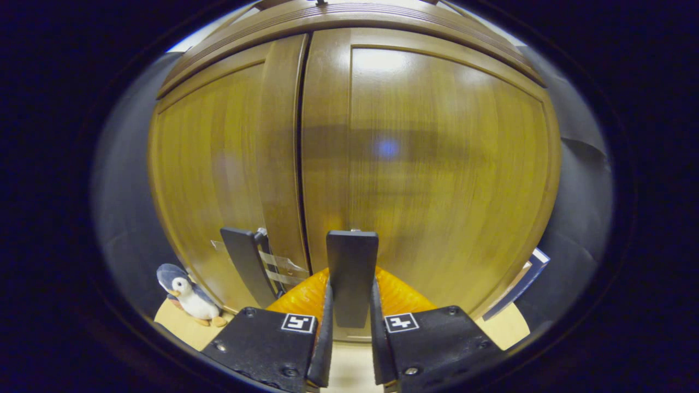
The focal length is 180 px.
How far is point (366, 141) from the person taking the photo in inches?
4.18

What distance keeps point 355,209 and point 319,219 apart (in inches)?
1.14

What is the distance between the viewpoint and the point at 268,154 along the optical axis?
0.115 m

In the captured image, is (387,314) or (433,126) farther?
(433,126)

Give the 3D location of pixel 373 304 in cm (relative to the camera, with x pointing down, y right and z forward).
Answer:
(6.8, 1.3, 8.4)

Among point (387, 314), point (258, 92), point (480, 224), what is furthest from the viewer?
point (480, 224)

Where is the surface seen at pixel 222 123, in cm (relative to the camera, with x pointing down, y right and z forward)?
(-7.5, -11.0, 10.5)

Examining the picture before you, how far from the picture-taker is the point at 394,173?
113 mm

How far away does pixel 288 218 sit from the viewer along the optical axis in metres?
0.132

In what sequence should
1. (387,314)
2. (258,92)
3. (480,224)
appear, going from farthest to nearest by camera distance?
1. (480,224)
2. (258,92)
3. (387,314)

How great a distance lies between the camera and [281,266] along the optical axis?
0.481ft

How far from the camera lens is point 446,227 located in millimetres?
125

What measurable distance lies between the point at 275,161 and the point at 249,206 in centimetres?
5.2

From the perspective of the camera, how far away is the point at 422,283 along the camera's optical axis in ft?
0.494

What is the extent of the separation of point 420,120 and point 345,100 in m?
0.051

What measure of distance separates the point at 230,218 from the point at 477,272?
0.269 m

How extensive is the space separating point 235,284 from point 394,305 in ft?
0.739

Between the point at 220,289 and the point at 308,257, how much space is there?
0.222 metres

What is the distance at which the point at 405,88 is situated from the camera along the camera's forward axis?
89 millimetres

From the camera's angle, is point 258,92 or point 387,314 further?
point 258,92

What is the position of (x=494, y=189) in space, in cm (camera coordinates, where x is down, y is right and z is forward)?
(-1.1, 12.0, 10.8)

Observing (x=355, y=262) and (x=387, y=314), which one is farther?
(x=355, y=262)

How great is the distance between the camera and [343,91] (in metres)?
0.094
